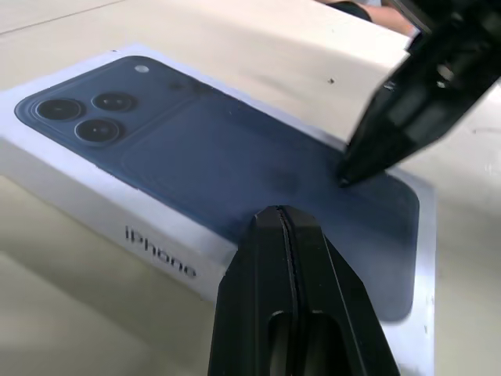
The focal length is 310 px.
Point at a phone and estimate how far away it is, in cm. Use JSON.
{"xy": [207, 154], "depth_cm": 12.5}
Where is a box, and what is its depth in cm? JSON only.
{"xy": [117, 207], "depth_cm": 9.8}
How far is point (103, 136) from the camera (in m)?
0.119
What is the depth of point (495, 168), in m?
0.236
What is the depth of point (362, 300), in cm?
6.1
